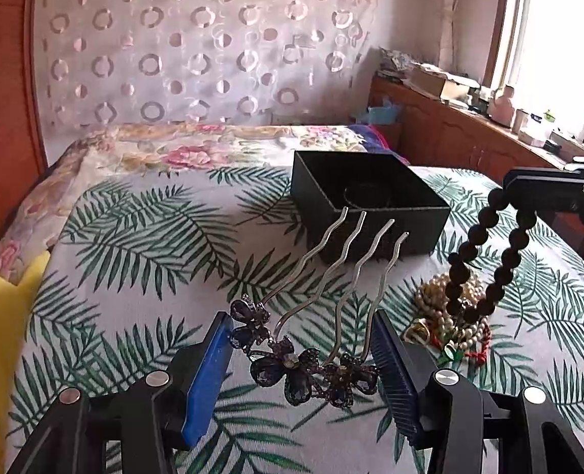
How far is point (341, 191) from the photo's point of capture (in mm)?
378

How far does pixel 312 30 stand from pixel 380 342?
2252 mm

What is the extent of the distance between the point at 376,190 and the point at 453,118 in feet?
5.054

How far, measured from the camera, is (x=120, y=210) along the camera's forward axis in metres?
0.319

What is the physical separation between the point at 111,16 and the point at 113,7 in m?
0.060

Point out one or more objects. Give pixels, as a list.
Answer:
- bracelet (491, 259)

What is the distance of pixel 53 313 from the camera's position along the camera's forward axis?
0.196 meters

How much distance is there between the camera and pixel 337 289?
0.852 ft

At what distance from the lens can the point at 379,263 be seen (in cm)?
29.3

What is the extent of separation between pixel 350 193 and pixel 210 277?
20.1 cm

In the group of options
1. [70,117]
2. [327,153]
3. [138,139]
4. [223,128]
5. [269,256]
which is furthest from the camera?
[70,117]

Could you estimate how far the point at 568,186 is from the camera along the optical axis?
111 millimetres

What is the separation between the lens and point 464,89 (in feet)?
5.248

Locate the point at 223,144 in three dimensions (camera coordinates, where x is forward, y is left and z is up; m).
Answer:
(1.273, 0.292, 0.394)

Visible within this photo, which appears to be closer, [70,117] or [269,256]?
[269,256]

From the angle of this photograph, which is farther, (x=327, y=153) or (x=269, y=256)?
(x=327, y=153)

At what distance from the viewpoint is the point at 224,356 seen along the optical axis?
10.3cm

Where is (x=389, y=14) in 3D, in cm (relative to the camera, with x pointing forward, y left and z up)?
(185.8, -72.3, 169.8)
